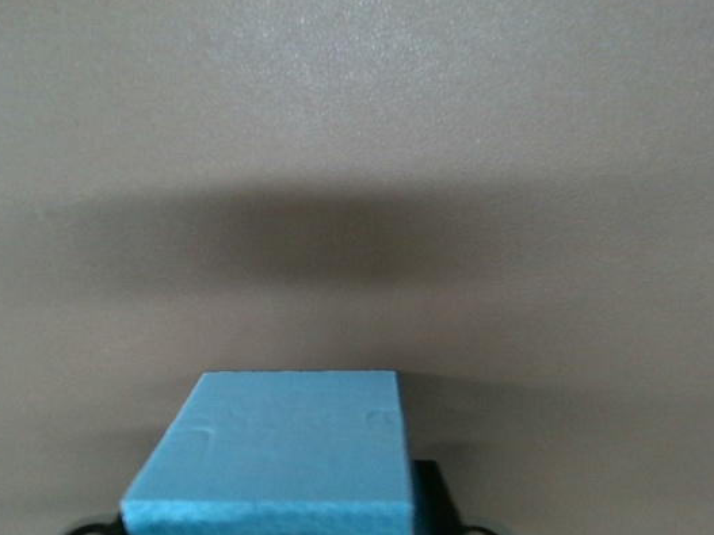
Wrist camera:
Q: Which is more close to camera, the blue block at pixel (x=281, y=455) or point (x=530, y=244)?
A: the blue block at pixel (x=281, y=455)
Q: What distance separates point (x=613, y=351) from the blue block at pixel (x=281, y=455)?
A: 10.1 centimeters
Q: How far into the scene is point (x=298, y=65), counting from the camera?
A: 13.3 centimeters
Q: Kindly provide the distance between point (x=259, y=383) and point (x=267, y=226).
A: 4.5 centimeters
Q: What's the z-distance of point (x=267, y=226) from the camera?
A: 14.5 centimeters
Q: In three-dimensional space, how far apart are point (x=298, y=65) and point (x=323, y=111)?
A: 1.3 centimeters
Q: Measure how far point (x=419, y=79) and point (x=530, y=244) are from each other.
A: 5.3 centimeters
